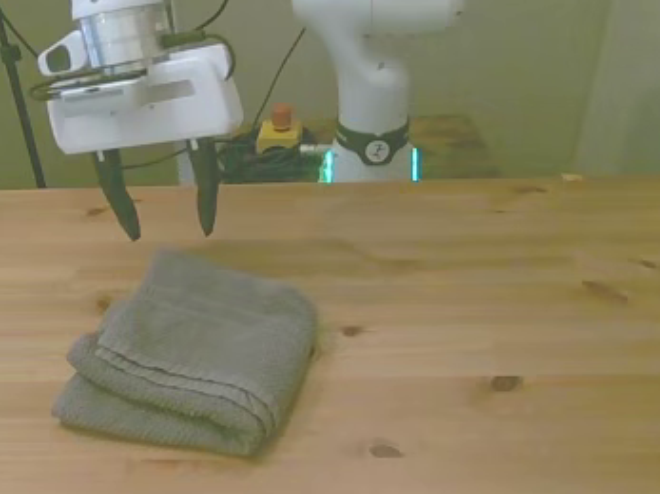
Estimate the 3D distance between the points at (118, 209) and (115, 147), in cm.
6.5
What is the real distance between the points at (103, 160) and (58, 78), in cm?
9.0
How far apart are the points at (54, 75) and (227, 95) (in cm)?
17.5
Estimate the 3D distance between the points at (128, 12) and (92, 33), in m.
0.038
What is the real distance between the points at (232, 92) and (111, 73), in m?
0.114
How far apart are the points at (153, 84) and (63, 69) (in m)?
0.088
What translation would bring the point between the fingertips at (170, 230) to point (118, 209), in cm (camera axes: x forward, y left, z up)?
0.1, 5.3, 2.2
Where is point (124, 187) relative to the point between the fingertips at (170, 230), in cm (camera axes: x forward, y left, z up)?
-0.2, 4.7, 4.5
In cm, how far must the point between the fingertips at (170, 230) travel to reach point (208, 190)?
6.7
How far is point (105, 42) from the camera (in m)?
0.672
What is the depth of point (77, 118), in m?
0.744
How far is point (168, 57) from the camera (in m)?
0.686
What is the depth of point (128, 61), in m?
0.678
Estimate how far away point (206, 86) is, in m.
0.679
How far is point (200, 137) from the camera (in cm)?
70.8
